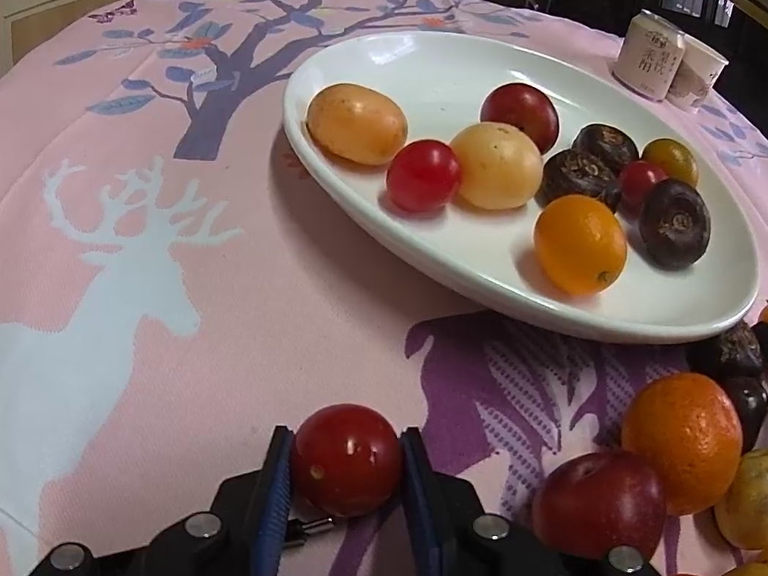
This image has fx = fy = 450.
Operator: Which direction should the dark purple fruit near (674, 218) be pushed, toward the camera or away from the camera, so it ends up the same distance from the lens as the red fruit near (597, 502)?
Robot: toward the camera
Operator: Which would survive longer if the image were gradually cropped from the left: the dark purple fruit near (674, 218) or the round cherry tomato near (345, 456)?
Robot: the dark purple fruit
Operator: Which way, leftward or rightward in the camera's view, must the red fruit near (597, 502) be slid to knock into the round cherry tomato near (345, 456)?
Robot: leftward
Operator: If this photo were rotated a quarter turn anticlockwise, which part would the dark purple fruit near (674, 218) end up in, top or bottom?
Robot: top
